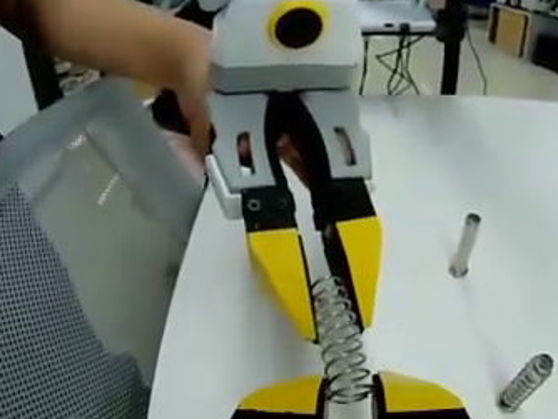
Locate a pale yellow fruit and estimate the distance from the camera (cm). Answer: Pale yellow fruit not visible.
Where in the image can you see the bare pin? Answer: (x=465, y=246)
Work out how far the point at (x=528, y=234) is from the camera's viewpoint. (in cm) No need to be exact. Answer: 28 cm.
